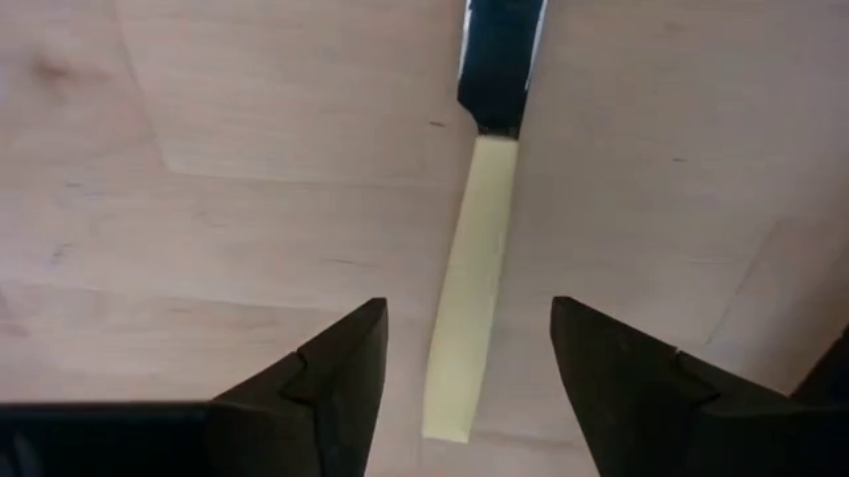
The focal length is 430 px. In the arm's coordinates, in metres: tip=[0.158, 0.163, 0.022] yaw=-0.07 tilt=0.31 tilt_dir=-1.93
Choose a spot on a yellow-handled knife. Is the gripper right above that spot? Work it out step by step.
Yellow-handled knife: at (474, 280)
Going straight down, the gripper lands at: (469, 253)
Error right in the picture ~ 0.002 m
Error up in the picture ~ -0.011 m
Picture right, in the arm's axes = (cos(yaw), sin(yaw)) = (cos(-0.07), sin(-0.07)) = (0.998, -0.070)
Picture up, in the arm's axes = (-sin(yaw), cos(yaw)) = (0.070, 0.998)
Move = error right * picture right + error up * picture up = 0.002 * (0.998, -0.070) + (-0.011) * (0.070, 0.998) = (0.001, -0.011) m
Target = tip + move = (0.158, 0.163) + (0.001, -0.011) = (0.159, 0.152) m
Distance to move = sqrt(0.001**2 + (-0.011)**2) = 0.011 m
Lined up (within 0.02 m)? 0.011 < 0.02, so yes
